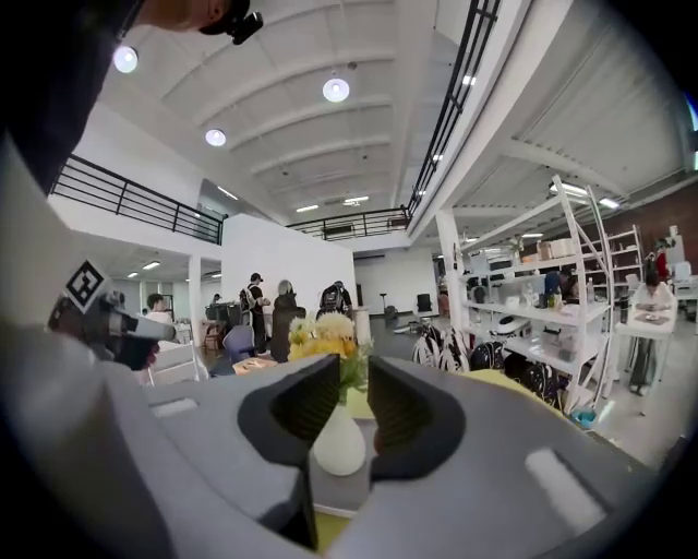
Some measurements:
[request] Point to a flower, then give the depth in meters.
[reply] (x=323, y=332), 0.30 meters
